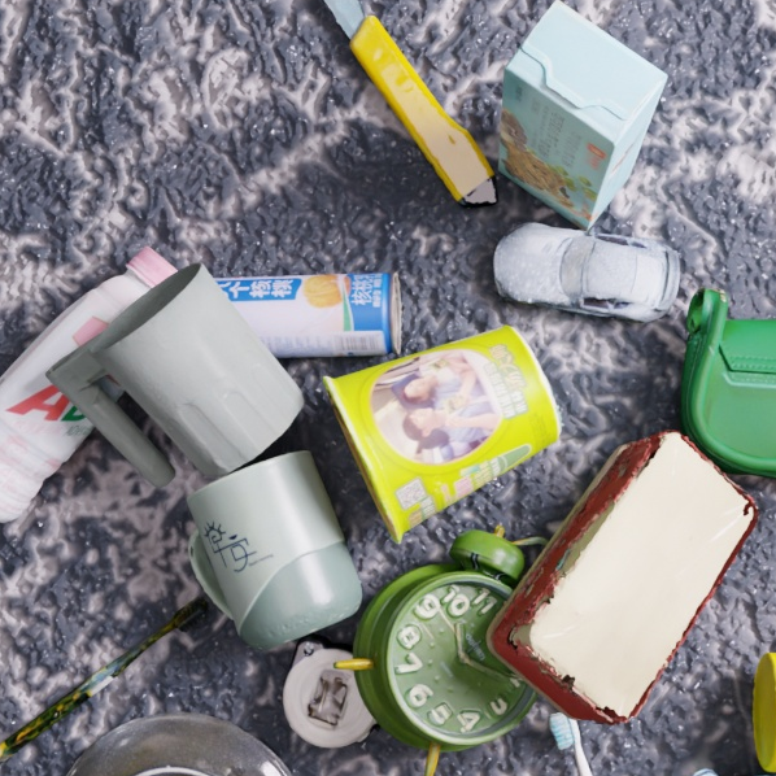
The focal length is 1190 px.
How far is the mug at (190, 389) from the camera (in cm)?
72.1
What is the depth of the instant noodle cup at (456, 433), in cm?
73.9
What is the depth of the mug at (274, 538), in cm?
75.2
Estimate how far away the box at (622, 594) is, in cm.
70.5
